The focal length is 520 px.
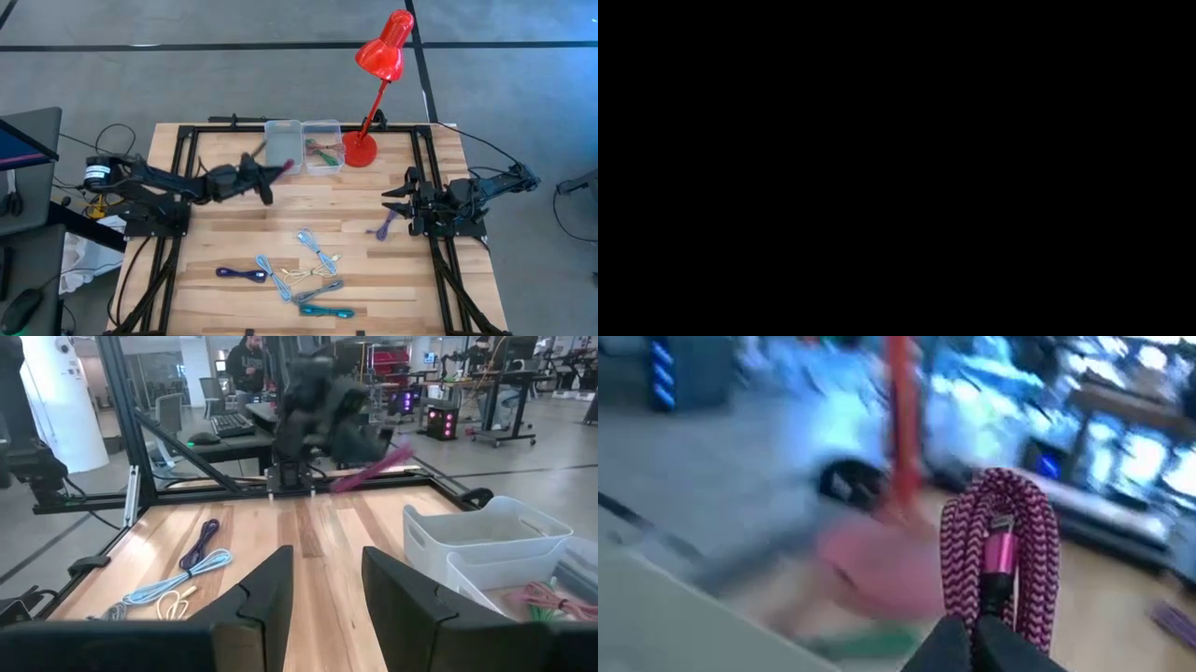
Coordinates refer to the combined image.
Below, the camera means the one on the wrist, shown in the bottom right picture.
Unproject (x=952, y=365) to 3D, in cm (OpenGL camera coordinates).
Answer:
(42.3, 103.1, -395.0)

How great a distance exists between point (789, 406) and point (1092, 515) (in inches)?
136.02

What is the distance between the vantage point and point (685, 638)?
0.278 metres

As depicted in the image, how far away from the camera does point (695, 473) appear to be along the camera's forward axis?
2.604 metres

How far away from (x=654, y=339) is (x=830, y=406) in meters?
1.283

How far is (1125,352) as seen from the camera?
320.8 centimetres

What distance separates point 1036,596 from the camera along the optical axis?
0.113m

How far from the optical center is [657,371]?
3195 mm

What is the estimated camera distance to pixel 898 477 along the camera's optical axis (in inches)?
17.06

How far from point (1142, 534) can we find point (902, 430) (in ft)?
1.179

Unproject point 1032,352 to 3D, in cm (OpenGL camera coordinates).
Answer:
(91.5, 101.5, -352.9)

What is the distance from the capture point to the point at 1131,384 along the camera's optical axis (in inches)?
73.87

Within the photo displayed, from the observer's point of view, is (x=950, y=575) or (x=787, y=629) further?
(x=787, y=629)

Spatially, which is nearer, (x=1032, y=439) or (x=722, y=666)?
(x=722, y=666)

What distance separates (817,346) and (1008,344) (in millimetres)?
2053

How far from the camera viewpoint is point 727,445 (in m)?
3.001

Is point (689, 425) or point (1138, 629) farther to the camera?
point (689, 425)
